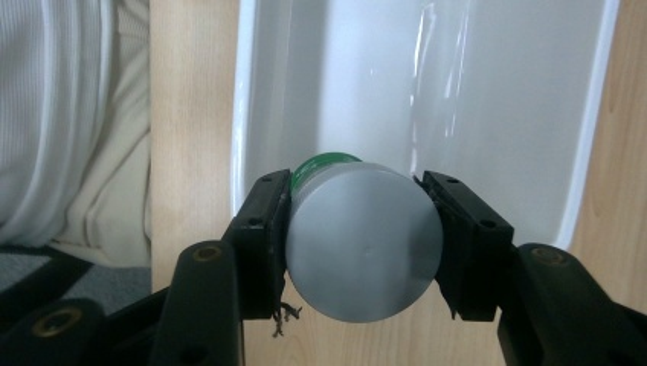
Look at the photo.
1. What's the straight distance from the surface at 418,256 over to the round can seen at 365,243? Give it in meters. Leave out the unit.
0.015
2. Does the round can seen at 365,243 appear closer to the camera than the surface at 168,92 in this picture? (yes/no)
yes
3. Tell me how far into the scene the surface at 54,41 sits, measured from the camera. Give it in meters. Leave out the unit.
0.258
